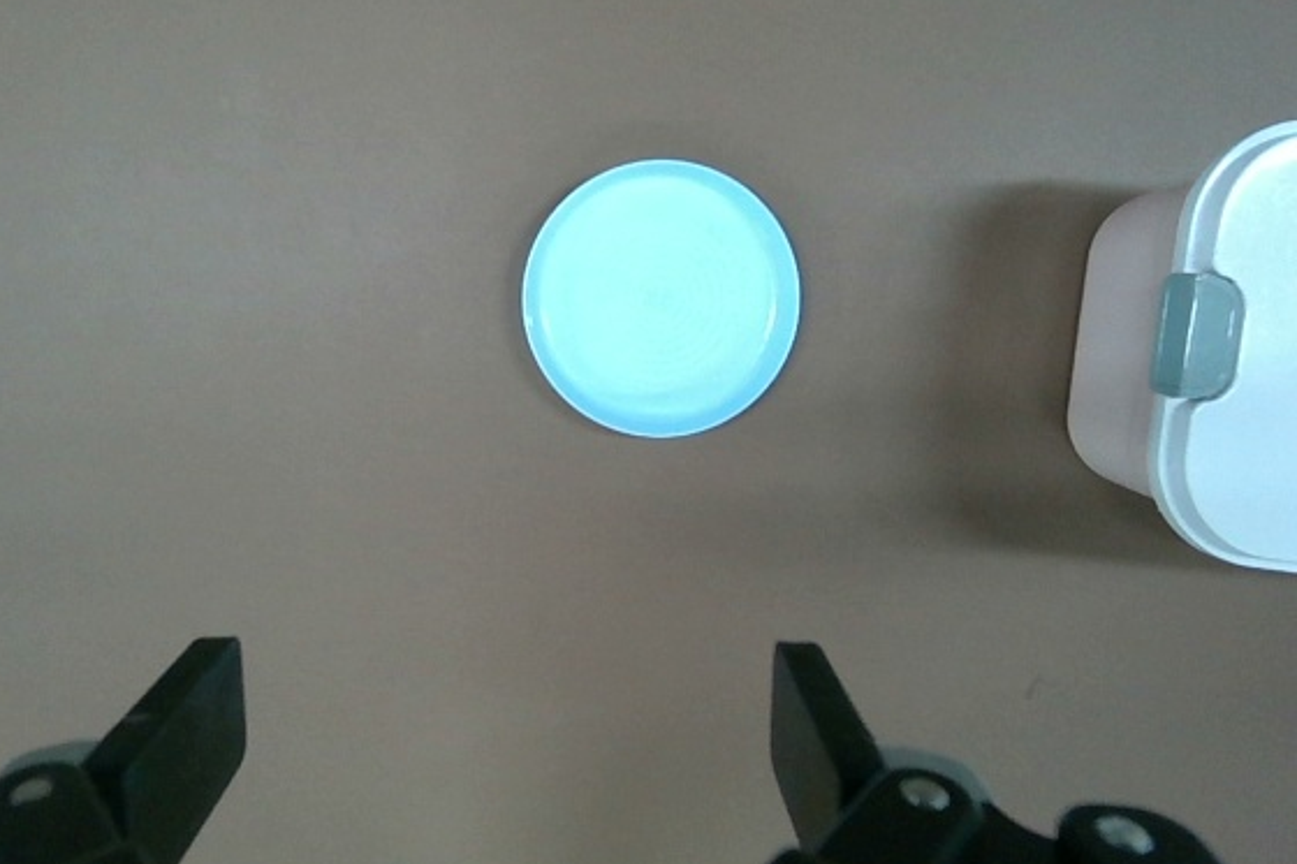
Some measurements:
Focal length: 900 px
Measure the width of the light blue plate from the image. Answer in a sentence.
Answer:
It's about 18.7cm across.
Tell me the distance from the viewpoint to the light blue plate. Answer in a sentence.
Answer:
I'd say 61.4cm.
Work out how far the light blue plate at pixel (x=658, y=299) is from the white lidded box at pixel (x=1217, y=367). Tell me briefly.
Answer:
31.7cm or so.
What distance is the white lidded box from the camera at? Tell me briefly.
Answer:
Estimated at 46.3cm.
